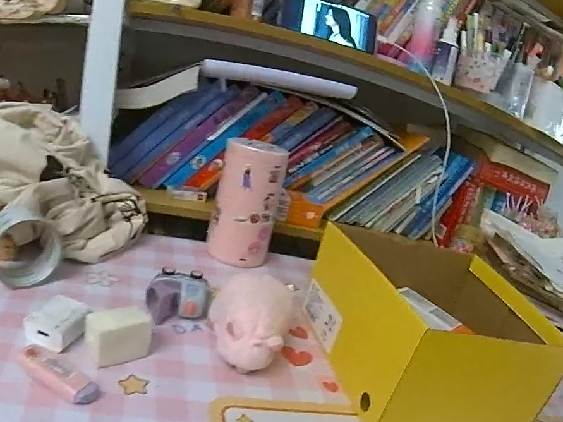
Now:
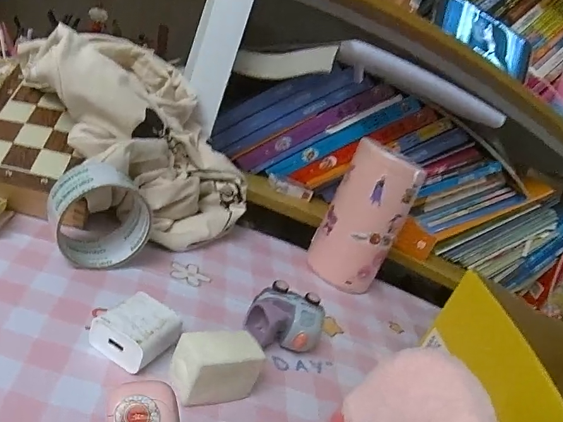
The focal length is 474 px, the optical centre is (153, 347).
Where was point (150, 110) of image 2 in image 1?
[50, 157]
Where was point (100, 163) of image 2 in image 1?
[15, 206]
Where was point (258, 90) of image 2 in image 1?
[143, 117]
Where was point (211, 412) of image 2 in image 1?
[120, 369]
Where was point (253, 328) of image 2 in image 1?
[151, 306]
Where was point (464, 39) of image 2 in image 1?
[309, 30]
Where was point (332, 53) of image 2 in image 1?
[194, 73]
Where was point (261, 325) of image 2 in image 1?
[155, 301]
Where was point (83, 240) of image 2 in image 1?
[16, 268]
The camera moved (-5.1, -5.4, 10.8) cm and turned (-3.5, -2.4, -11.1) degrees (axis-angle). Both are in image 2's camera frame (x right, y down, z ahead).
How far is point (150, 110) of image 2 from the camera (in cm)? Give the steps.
Match in image 1: (50, 157)
Lens distortion: too large to triangulate
Depth by eye ≈ 42.0 cm
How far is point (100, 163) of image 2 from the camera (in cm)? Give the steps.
Match in image 1: (15, 206)
Lens distortion: too large to triangulate
Depth by eye ≈ 37.6 cm
